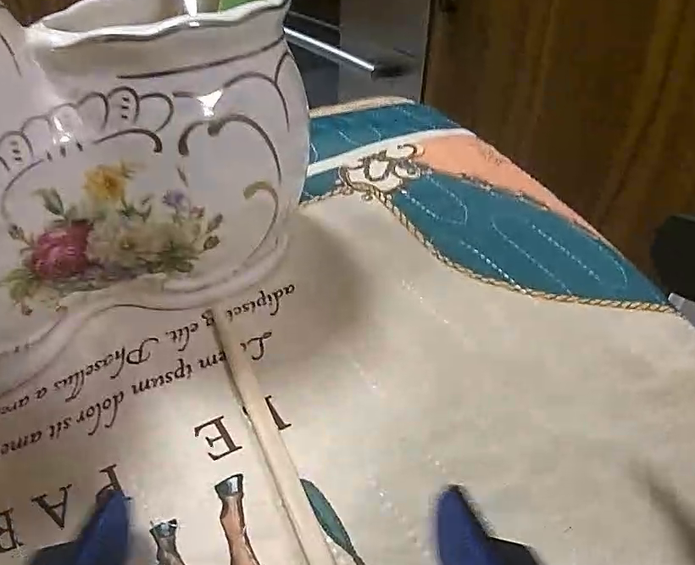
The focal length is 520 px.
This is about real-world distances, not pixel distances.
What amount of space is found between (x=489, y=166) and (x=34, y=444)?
23.7 cm

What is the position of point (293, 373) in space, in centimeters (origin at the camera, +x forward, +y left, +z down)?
(15.6, 1.6, 2.8)

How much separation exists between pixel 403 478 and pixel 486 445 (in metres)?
0.027

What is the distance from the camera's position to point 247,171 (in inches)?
5.56

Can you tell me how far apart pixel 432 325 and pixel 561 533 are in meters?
0.081

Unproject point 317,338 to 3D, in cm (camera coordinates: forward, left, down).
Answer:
(16.8, 1.0, 1.8)

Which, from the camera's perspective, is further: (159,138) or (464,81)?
(464,81)

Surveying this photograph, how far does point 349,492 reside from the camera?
5.01 inches

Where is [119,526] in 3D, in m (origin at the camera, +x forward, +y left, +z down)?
(0.094, 0.048, 0.051)

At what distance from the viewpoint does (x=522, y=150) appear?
571mm

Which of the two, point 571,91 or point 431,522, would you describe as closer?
point 431,522

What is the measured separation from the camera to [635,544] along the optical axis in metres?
0.118

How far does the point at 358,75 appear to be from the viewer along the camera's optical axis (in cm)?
78.6

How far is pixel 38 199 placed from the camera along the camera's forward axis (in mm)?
114

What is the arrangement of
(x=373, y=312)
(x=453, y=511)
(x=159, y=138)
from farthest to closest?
(x=373, y=312)
(x=159, y=138)
(x=453, y=511)

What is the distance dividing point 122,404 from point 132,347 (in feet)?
0.073

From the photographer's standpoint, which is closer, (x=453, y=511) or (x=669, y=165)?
(x=453, y=511)

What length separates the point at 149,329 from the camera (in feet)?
0.535

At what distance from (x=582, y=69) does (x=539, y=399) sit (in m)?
0.436

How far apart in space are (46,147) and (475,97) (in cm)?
57.8

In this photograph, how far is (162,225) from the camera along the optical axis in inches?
5.45

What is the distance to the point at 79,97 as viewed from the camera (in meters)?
0.115

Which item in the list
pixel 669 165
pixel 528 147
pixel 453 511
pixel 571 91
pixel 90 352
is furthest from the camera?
pixel 528 147
